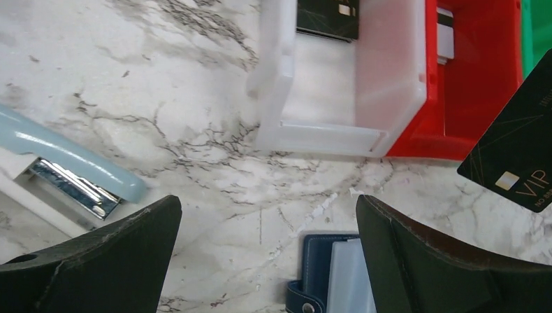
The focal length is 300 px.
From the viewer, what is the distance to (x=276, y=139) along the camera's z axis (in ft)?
0.745

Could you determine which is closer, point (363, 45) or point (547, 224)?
point (363, 45)

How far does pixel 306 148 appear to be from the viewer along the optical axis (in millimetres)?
244

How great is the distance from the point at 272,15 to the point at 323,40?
0.087 meters

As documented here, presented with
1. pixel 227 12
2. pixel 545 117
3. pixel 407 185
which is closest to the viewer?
pixel 545 117

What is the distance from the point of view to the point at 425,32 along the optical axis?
0.235 meters

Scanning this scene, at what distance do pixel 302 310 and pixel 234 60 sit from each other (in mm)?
209

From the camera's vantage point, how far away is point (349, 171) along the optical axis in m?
0.291

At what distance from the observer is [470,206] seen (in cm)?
34.6

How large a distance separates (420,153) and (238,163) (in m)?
0.169

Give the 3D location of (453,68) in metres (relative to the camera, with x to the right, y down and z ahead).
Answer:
(0.198, -0.098, 0.332)

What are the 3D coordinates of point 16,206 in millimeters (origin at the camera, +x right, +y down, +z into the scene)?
(-169, 33, 199)

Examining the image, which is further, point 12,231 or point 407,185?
point 407,185

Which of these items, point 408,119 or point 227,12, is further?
point 227,12

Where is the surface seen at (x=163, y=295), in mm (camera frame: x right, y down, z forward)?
(-84, 103, 225)

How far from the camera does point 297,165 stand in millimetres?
271

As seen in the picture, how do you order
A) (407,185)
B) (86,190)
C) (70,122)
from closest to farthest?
1. (86,190)
2. (70,122)
3. (407,185)

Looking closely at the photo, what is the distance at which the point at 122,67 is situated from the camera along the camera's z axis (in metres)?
0.228

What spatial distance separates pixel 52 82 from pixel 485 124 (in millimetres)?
374

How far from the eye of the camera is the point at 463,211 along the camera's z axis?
0.341 meters

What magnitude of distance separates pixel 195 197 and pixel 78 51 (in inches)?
5.25

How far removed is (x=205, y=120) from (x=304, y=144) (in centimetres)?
8.2

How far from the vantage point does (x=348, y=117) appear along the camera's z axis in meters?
0.292
